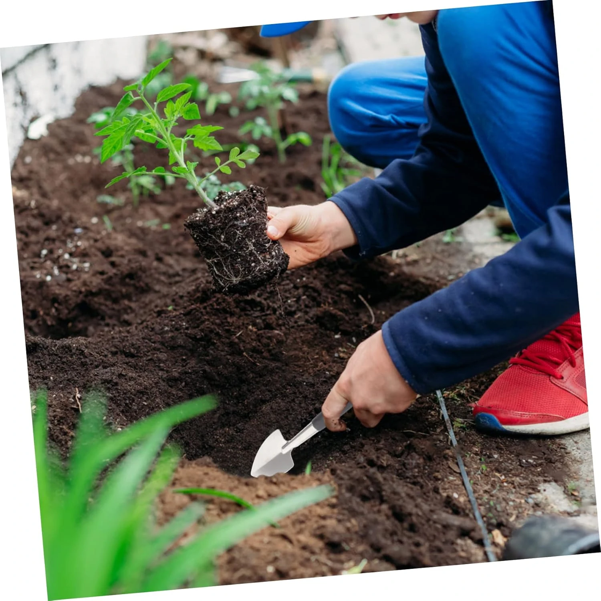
Checking: how far is the red sneaker seen at x=540, y=388 from the small garden trowel seen at x=283, y=448?
[A] 0.320 metres [B] 0.044 metres [C] 0.165 metres [D] 0.085 metres
Answer: [A] 0.320 metres
What's the distance from my viewpoint to the red sneaker seen at x=540, y=388?
[A] 1.159 metres [B] 0.537 metres
Answer: [A] 1.159 metres
What's the grasp width for the small garden trowel seen at x=283, y=448?
[A] 0.063 metres [B] 0.042 metres [C] 0.094 metres [D] 0.141 metres
Answer: [B] 0.042 metres
